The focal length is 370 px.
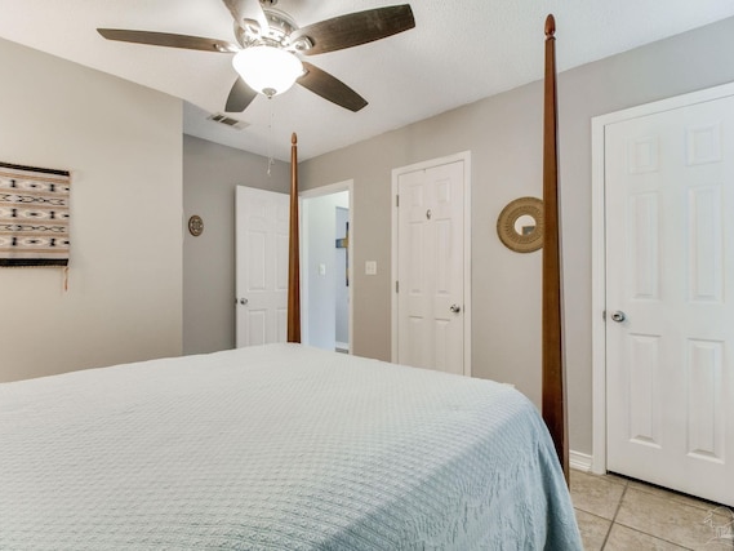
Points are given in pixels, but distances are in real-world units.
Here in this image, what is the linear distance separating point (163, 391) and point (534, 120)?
262cm

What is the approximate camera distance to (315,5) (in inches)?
67.6

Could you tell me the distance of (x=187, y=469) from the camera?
688mm

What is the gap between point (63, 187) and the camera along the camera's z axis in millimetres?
2181

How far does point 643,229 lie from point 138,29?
2.95m

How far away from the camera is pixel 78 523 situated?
54 cm

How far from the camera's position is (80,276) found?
7.40 feet

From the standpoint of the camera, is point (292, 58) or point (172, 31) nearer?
point (292, 58)

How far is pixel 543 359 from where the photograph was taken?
118cm

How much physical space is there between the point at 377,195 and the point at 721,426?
274cm

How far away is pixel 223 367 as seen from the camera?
146 centimetres

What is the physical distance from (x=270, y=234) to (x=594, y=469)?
3316 mm

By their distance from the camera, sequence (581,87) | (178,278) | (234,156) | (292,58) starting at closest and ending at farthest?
1. (292,58)
2. (581,87)
3. (178,278)
4. (234,156)

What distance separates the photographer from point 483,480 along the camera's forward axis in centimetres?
87

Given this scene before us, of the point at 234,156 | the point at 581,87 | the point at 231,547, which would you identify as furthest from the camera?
the point at 234,156

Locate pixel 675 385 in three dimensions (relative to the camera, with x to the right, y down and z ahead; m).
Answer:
(1.64, 0.58, 1.97)

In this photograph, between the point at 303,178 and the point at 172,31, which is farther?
the point at 303,178

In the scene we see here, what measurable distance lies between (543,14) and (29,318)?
3217 mm

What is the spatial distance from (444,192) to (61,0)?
8.16 ft

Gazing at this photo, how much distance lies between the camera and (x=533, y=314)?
2.47 m

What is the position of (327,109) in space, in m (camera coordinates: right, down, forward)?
(-0.31, -1.30, 2.85)

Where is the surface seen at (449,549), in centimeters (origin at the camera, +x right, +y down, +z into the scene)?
(17, 57, 76)
